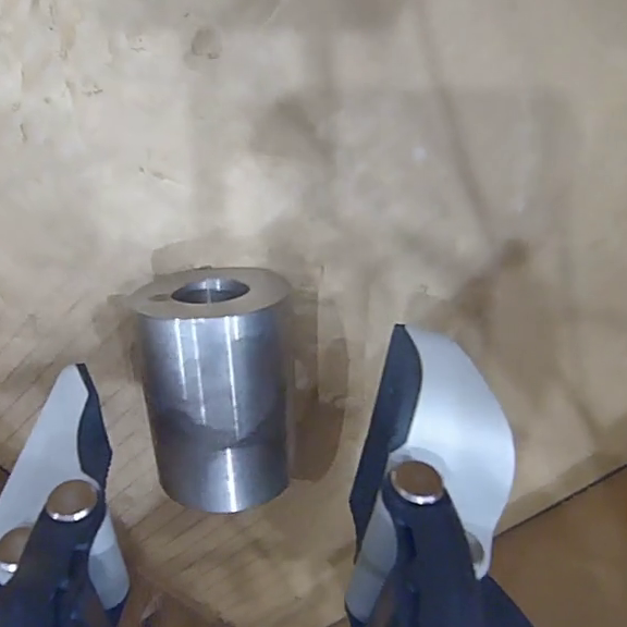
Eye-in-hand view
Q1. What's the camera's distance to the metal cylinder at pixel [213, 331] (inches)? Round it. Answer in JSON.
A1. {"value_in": 4}

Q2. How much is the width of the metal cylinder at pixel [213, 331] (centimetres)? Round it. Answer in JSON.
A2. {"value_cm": 3}

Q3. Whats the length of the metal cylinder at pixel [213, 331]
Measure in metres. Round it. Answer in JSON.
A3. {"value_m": 0.06}

